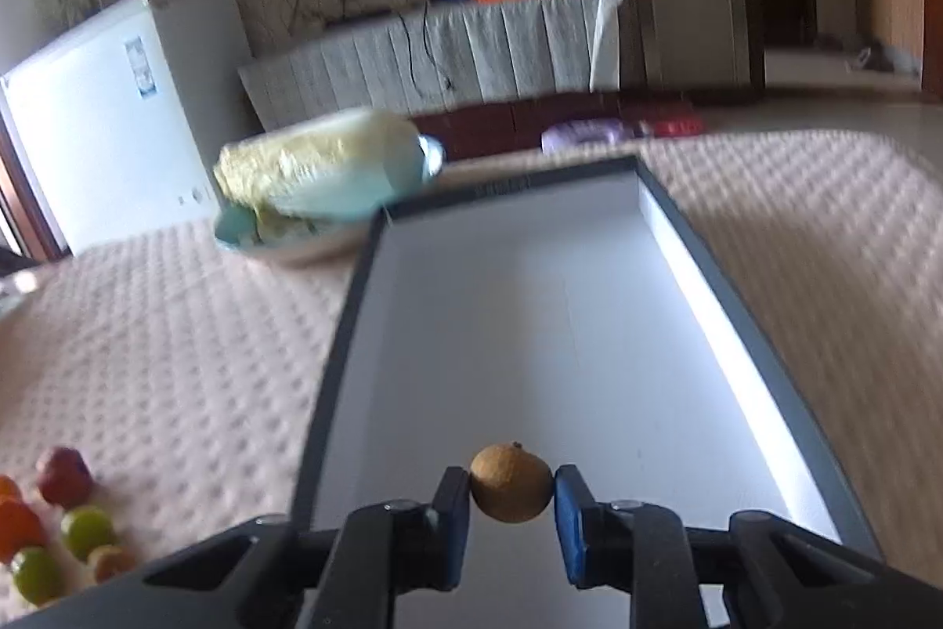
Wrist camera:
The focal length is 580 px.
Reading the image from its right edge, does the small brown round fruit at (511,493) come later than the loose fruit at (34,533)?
no
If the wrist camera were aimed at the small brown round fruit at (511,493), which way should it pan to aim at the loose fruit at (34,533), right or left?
left
